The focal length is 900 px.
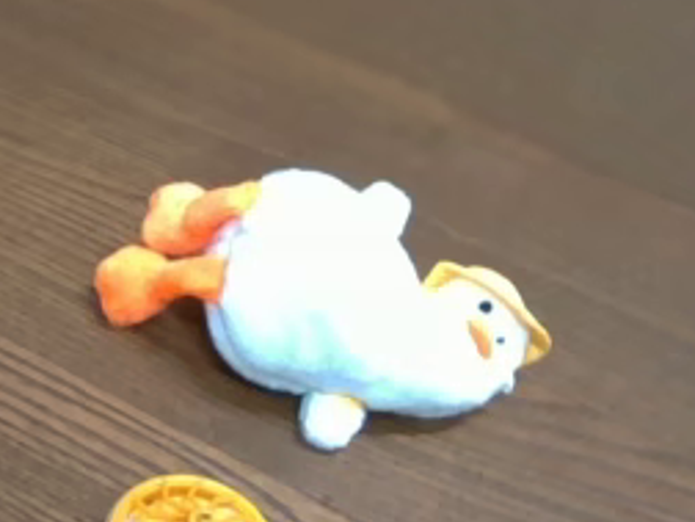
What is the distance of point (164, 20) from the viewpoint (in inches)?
22.50

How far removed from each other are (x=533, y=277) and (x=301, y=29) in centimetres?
24.8

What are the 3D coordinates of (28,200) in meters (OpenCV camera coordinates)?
(-0.140, -0.027, 0.379)

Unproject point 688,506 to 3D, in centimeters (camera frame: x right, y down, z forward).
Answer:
(13.4, 9.9, 38.2)

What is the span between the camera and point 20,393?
11.59 inches

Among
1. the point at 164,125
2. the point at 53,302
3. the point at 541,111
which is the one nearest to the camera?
the point at 53,302

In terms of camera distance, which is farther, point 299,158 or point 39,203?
point 299,158

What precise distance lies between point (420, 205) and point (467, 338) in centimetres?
16.3

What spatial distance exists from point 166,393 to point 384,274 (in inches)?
3.51

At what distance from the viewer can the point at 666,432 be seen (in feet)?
1.372

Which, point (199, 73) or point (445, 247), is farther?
point (199, 73)

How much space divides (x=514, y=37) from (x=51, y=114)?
299 mm

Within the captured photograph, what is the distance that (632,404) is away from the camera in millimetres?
425

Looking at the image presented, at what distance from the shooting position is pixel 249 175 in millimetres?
462

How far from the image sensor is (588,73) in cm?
59.4

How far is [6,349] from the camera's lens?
0.308 metres

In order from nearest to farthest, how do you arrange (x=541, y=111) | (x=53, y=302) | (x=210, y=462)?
1. (x=210, y=462)
2. (x=53, y=302)
3. (x=541, y=111)

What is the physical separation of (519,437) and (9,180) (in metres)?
0.244

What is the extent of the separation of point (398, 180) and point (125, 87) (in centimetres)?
15.9

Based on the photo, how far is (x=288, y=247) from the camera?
0.314m

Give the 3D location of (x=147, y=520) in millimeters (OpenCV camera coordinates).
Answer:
(-56, 73, 244)

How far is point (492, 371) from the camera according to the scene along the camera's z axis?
0.352 metres

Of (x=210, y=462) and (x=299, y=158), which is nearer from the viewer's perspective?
(x=210, y=462)
